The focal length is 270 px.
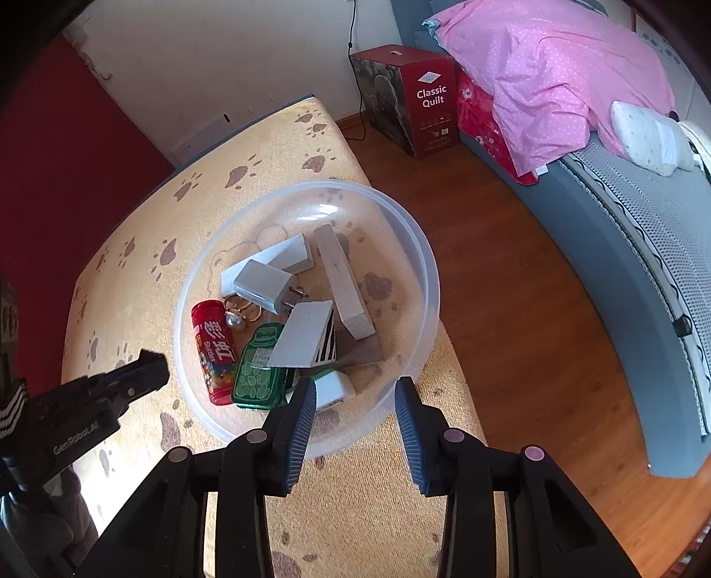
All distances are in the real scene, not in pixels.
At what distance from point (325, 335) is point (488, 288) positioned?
880 millimetres

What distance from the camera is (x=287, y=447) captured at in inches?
2.98

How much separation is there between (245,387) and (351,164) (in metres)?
0.25

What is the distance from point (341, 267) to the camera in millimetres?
181

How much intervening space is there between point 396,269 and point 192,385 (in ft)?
0.63

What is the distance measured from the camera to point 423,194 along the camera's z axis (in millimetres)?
1113

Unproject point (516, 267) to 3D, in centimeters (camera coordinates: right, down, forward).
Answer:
(59.3, -17.1, 88.8)

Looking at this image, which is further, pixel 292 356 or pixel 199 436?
pixel 199 436

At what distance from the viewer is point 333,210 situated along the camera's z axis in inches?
9.80

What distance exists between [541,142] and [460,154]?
0.57 meters

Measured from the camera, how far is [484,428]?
2.423 feet

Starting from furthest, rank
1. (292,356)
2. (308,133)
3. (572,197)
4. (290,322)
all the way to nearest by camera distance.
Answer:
(572,197), (308,133), (290,322), (292,356)

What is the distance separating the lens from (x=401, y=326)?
196 millimetres

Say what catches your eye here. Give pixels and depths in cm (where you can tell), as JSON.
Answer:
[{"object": "white charger plug", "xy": [262, 284], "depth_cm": 19.6}, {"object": "red candy tube", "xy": [211, 351], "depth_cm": 19.5}, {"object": "wooden floor", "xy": [510, 289], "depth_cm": 86.7}, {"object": "pink duvet", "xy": [555, 75]}, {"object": "ring", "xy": [235, 320]}, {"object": "red quilt box", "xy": [426, 98], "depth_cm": 90.7}]

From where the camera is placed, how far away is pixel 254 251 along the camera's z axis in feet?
0.85

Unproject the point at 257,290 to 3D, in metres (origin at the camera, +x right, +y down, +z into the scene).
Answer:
(-0.074, -0.017, 0.194)

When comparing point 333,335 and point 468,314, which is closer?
point 333,335

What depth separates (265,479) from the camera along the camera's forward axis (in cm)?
6.3
